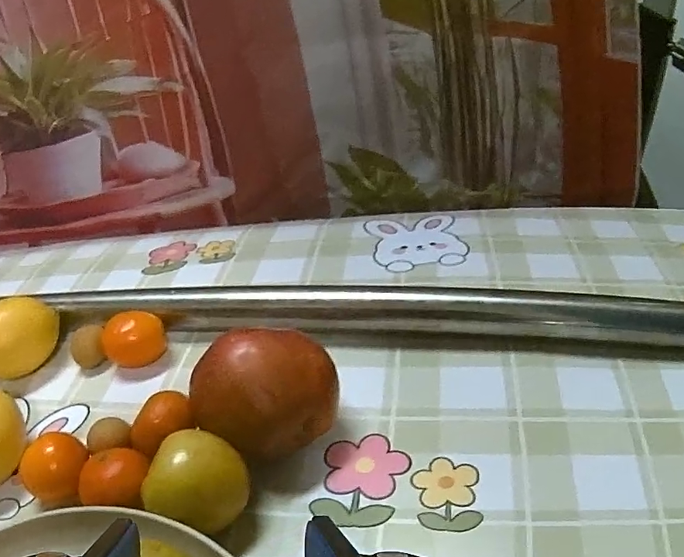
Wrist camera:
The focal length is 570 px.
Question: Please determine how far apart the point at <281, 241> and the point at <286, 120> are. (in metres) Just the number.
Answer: 0.236

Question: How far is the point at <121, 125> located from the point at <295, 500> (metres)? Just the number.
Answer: 0.543

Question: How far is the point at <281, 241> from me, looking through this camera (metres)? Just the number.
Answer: 0.470

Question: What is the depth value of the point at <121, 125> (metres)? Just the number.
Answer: 0.648

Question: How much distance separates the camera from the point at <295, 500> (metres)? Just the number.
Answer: 0.253

